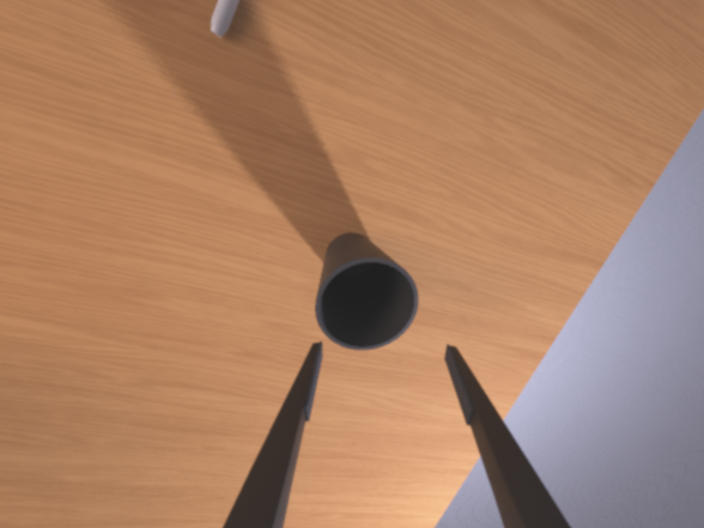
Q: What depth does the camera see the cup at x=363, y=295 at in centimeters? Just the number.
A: 27.2
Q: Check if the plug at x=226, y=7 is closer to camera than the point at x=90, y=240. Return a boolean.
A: true
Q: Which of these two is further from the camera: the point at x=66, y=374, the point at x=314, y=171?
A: point at x=66, y=374
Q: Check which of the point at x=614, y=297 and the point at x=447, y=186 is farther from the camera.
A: point at x=614, y=297
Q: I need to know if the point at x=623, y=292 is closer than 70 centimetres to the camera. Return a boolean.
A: false
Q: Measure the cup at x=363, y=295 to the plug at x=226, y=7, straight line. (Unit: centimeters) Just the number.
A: 23.3
